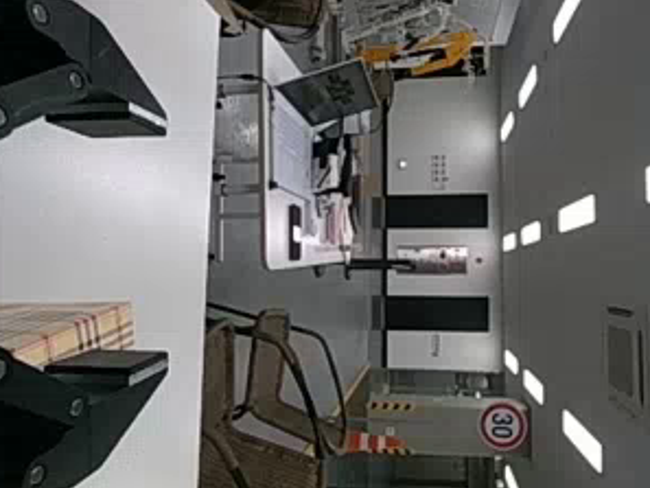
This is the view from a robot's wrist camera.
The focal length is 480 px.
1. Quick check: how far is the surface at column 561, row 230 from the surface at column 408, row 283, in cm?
414.7 centimeters
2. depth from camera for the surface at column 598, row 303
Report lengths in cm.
428.2 centimeters
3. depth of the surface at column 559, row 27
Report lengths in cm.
540.4 centimeters
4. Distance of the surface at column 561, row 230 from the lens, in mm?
5439 millimeters
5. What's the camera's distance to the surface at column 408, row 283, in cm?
930.5 centimeters
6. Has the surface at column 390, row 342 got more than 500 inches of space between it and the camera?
No
